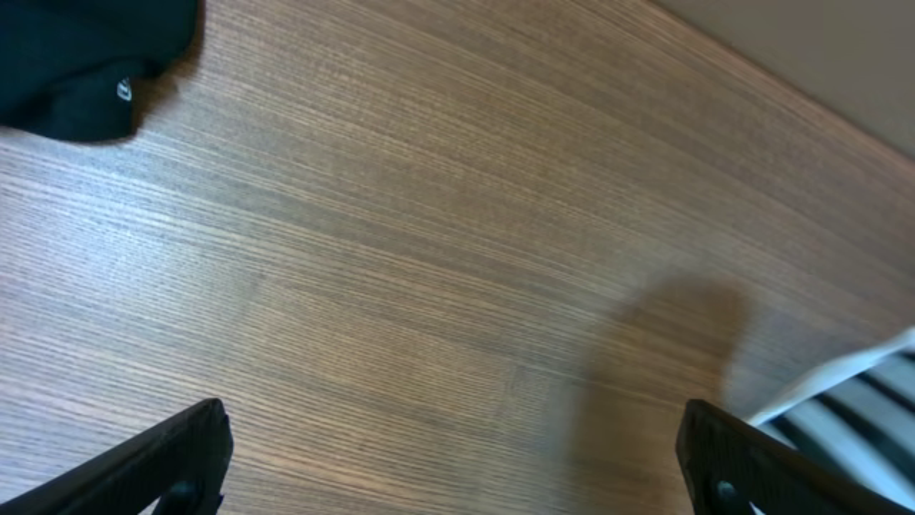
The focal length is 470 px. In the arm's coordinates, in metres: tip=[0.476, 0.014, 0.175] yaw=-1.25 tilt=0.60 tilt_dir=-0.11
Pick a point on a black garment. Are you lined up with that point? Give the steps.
Black garment: at (77, 43)
Spot straight below the gripper: (370, 339)
Gap right in the image ≈ -0.146 m
Gap up in the image ≈ 0.145 m
Image right, in the arm's axes = (cos(yaw), sin(yaw)) = (cos(-1.25), sin(-1.25)) = (0.315, -0.949)
Image up, in the arm's axes = (-sin(yaw), cos(yaw)) = (0.949, 0.315)
Move = gap right × image right + gap up × image up = -0.146 × (0.315, -0.949) + 0.145 × (0.949, 0.315) = (0.092, 0.184) m
New position = tip + move = (0.476, 0.014) + (0.092, 0.184) = (0.568, 0.198) m
Distance to move = √(0.092² + 0.184²) = 0.206 m
Lined up (within 0.02 m)? 0.206 ≥ 0.02, so no
